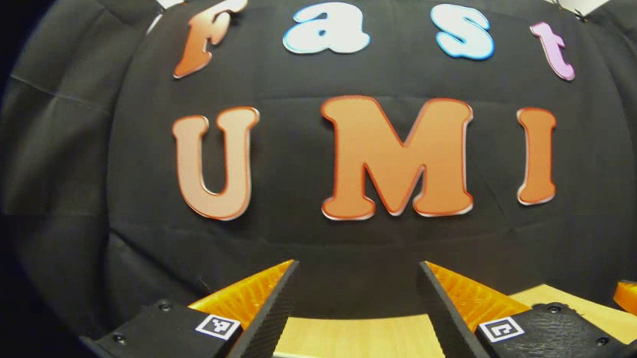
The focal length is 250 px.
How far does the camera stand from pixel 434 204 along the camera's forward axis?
22.43 inches

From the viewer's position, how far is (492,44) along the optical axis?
492mm

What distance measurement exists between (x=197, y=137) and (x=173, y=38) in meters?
0.519

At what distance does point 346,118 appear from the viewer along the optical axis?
57.9cm

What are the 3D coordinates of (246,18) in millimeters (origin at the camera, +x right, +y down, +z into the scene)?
(-265, -575, 616)

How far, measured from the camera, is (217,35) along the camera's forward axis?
0.642 m

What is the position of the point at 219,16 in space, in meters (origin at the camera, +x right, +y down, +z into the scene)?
(-0.384, -0.624, 0.633)

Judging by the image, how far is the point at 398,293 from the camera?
61.9 cm

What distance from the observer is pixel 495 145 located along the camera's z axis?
0.525 metres

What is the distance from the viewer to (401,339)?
1.724 ft

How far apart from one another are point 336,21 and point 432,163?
526 mm

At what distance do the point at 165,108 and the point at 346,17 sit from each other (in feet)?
2.160

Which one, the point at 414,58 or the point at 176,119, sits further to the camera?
the point at 176,119

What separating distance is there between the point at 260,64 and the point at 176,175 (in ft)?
1.489

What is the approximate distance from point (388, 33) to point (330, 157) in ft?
1.397

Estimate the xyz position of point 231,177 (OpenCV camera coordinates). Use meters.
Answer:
(-0.238, -0.001, 0.642)

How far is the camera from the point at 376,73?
563mm

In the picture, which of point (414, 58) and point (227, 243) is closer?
point (414, 58)

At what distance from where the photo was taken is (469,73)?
0.519 metres

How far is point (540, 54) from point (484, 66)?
276 mm
